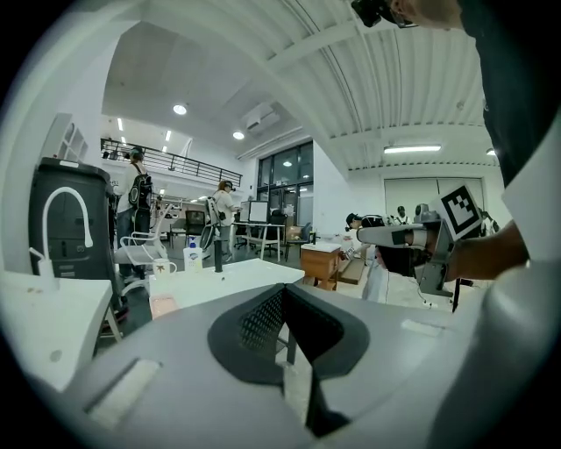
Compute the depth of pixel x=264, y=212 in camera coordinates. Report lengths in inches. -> about 102.2 in
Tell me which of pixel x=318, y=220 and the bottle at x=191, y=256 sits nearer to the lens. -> the bottle at x=191, y=256
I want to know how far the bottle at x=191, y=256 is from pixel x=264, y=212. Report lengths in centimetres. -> about 208.3 cm
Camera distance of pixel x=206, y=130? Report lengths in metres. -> about 4.919 m
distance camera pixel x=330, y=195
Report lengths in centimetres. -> about 435.4 cm
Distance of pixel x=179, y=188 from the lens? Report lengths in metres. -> about 4.698 m
